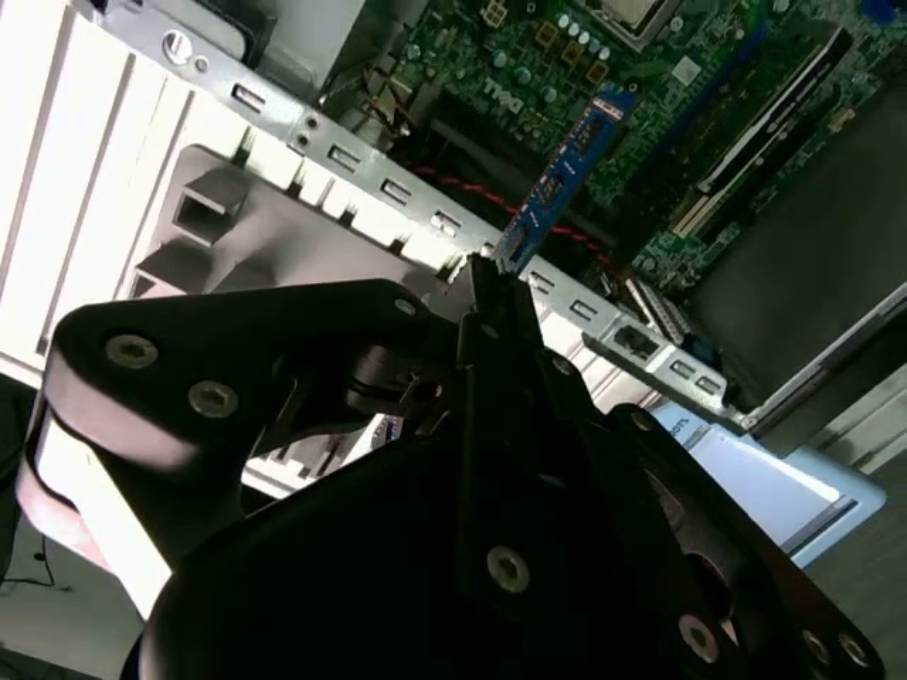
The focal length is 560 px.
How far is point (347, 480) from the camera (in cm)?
7.6
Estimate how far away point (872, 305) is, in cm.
24.9
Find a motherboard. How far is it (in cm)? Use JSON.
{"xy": [666, 85], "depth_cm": 32.8}
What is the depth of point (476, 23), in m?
0.32
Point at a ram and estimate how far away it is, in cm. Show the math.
Position in the image: (570, 169)
Edges: (502, 267), (622, 89)
Size in the image = sqrt((622 - 502)**2 + (267 - 89)**2) = 215 px
Physical size ~ 5.6 cm
Depth = focal length * physical size / size in the image = 560 * 5.6 / 215 = 14.6 cm
